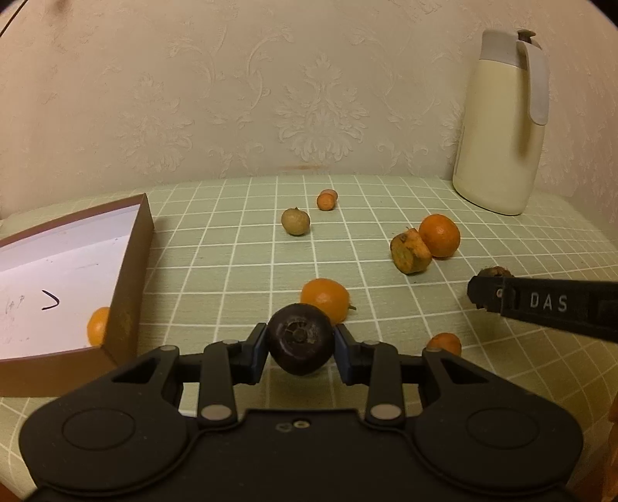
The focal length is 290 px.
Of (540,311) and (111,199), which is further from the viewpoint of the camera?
(111,199)

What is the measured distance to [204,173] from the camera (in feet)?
1.390

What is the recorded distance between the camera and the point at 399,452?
0.047m

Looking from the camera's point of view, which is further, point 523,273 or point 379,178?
point 379,178

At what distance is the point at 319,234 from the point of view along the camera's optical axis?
0.285m

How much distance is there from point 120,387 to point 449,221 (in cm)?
27.0

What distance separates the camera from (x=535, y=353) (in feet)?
0.523

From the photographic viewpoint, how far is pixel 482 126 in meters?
0.297

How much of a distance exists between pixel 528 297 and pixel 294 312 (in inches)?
4.50

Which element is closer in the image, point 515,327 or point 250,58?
point 515,327

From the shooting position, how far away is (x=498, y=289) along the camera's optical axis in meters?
0.143

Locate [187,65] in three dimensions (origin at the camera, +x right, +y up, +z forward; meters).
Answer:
(-0.167, 0.282, 0.319)

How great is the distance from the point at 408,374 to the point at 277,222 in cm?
23.8

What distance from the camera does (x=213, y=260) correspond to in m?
0.253

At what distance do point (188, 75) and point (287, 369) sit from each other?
16.04 inches

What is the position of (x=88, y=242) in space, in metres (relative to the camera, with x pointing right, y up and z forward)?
(-0.254, 0.022, 0.271)

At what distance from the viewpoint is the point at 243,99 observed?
1.183 ft
